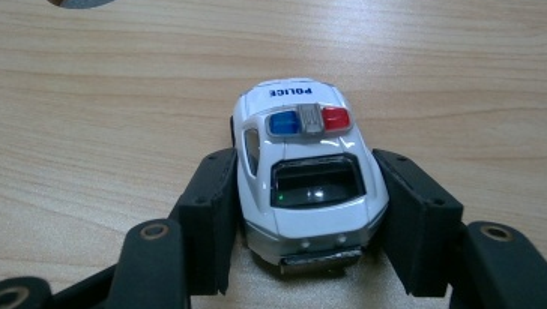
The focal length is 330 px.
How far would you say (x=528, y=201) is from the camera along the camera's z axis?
0.111 m

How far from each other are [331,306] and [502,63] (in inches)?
5.10

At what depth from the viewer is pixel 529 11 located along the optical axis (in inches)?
6.34

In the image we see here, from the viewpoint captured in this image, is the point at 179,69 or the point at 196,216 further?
the point at 179,69

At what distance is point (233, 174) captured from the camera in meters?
0.085

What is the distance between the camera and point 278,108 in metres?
0.084

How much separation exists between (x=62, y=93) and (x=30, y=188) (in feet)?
0.141

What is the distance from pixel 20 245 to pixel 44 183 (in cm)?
2.2

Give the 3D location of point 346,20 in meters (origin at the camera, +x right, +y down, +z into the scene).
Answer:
(0.035, -0.065, 0.158)

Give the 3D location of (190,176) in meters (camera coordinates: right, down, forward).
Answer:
(-0.030, 0.008, 0.116)

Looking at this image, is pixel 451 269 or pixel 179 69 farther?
pixel 179 69

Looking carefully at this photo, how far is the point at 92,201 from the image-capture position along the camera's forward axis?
0.367 ft

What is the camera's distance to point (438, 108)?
0.131m

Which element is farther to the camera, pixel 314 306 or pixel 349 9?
pixel 349 9

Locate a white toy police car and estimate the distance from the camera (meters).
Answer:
(304, 173), 0.074 meters

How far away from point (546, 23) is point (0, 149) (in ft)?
0.804

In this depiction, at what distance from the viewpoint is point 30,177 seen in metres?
0.116

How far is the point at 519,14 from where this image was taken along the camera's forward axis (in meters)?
0.160
